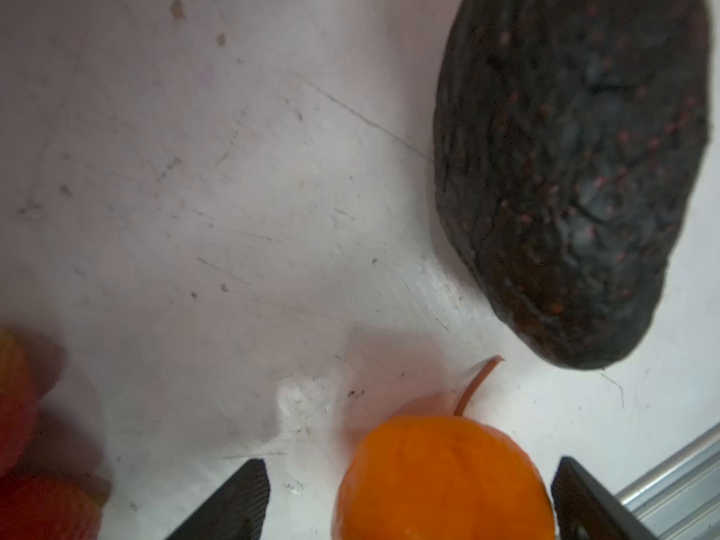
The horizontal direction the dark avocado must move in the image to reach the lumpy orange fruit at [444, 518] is left.
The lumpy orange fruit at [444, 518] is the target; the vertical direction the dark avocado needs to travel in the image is down.
